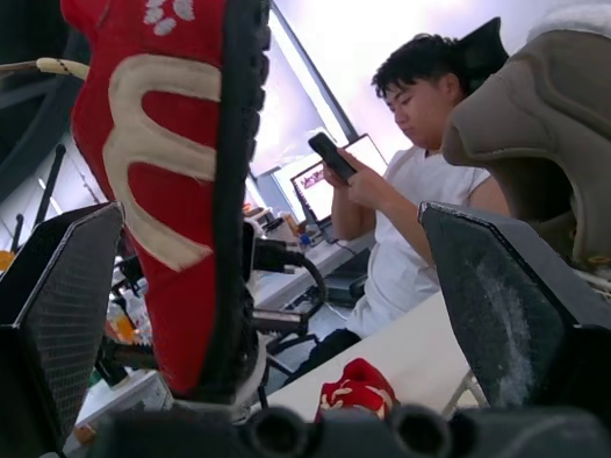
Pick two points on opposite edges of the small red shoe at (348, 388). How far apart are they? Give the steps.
Actual size ≈ 7.7 cm
Opposite edges: (321, 389), (391, 388)
Size in pixels = √((391 - 321)² + (389 - 388)²) = 70 px
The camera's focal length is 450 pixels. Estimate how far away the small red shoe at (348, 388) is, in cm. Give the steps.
Depth = focal length × actual size / size in pixels = 450 × 7.7 / 70 = 49.5 cm
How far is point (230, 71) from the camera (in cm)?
14.7
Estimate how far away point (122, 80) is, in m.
0.158
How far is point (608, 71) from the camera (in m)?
0.179
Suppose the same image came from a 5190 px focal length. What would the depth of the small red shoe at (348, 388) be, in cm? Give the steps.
Depth = focal length × actual size / size in pixels = 5190 × 7.7 / 70 = 570.9 cm
